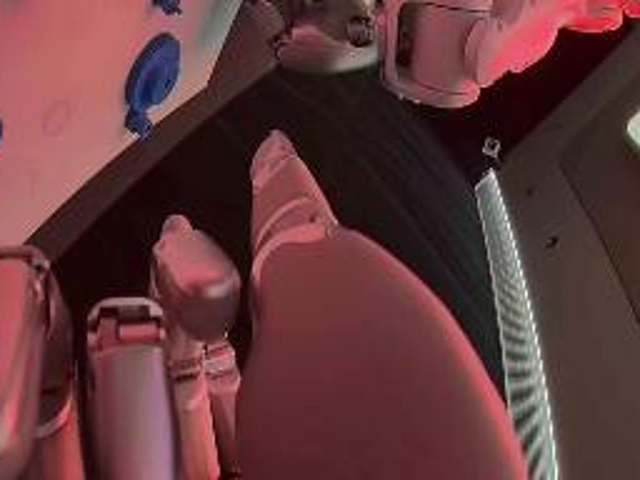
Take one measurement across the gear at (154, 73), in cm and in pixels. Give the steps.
True size: about 5.8 cm
Edges: (135, 113), (172, 39)
Size in pixels = sqrt((172 - 135)^2 + (113 - 39)^2) = 83 px
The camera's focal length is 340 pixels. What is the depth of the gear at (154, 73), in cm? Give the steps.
Depth = focal length * true size / size in pixels = 340 * 5.8 / 83 = 23.8 cm
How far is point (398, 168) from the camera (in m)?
1.878
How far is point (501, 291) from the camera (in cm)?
187.1
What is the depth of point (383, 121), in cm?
201.0
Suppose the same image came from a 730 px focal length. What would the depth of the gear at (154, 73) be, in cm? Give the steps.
Depth = focal length * true size / size in pixels = 730 * 5.8 / 83 = 51.0 cm
